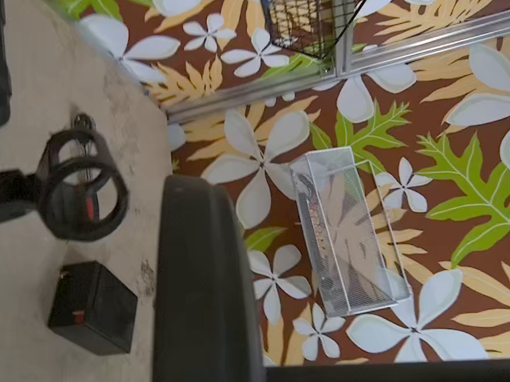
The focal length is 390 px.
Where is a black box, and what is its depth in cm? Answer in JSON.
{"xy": [93, 310], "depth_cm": 41.2}
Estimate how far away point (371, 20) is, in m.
0.711
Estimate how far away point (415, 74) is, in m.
0.798
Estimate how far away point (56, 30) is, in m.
0.513
